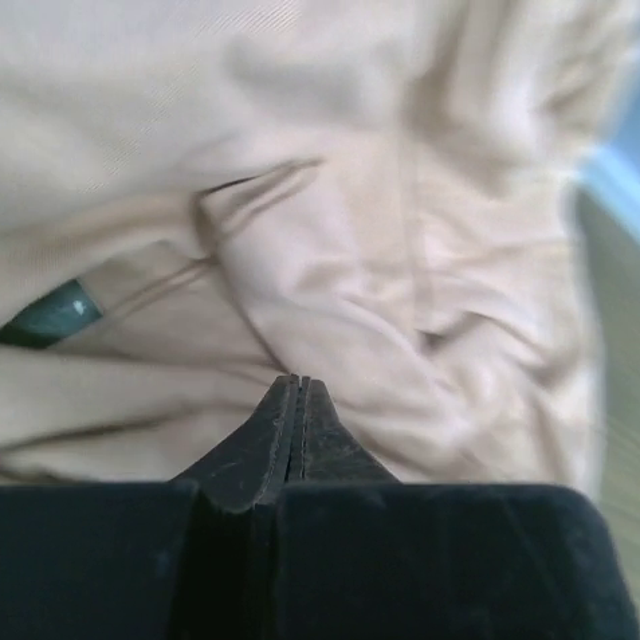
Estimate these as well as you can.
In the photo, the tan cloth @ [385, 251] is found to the right of the gripper.
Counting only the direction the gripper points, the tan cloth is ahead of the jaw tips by 2.6in.
